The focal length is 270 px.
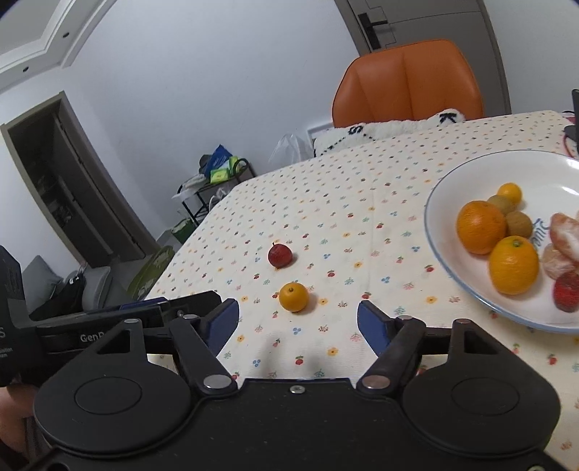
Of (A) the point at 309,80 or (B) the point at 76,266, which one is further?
(B) the point at 76,266

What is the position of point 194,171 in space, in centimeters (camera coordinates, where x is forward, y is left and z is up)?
(212.7, 88.0, 57.6)

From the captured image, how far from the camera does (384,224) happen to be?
0.875 ft

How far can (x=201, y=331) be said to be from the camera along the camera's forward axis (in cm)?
9.7

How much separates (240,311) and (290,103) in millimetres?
1647

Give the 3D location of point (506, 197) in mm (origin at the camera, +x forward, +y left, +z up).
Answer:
(184, -183, 37)

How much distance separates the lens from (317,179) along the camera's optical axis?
1.402ft

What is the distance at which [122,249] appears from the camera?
2723mm

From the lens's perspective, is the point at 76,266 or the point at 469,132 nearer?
the point at 469,132

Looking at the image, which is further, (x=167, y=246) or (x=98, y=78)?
(x=167, y=246)

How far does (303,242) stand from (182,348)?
0.787 feet

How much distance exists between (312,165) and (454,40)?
1.45 metres

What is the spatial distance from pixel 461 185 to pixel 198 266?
1.127 ft

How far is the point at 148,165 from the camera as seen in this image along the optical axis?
2189 millimetres

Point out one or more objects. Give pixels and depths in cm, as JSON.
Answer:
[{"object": "small orange", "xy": [293, 297], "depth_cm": 21.9}]

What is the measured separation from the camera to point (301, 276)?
26.1cm

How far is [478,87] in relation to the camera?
45.6 cm

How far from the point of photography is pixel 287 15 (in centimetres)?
121.0
